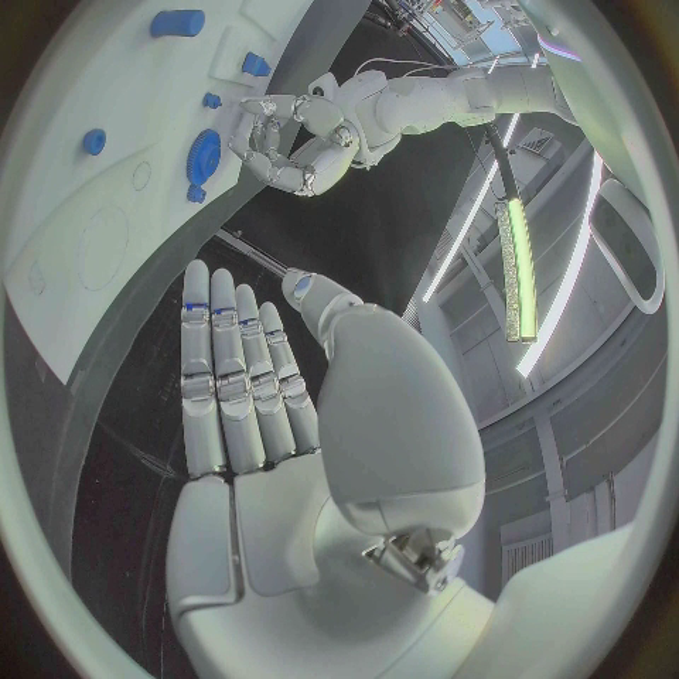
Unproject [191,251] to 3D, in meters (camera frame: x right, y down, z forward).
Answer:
(-0.249, -0.123, 0.271)

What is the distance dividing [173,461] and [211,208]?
0.679m

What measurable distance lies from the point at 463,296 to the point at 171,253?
9.921 feet

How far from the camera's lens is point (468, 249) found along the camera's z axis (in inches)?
84.13

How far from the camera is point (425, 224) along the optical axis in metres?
0.982

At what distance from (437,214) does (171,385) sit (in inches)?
58.23

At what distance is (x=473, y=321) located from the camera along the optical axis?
216.9 centimetres

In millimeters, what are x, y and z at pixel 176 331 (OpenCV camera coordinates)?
(-611, -20, 599)

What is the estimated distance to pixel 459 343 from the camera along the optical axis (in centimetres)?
232.6

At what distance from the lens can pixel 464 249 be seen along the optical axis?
217.8cm

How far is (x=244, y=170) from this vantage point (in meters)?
0.320

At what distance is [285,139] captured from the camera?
19.33 inches

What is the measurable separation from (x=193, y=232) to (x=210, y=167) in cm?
10.7

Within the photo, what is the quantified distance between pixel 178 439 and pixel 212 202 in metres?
0.640

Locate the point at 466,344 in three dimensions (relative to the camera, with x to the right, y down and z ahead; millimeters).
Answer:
(1824, 71, 2227)

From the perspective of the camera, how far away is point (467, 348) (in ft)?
7.216

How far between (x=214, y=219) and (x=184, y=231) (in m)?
0.107

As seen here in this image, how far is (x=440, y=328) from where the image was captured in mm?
2325
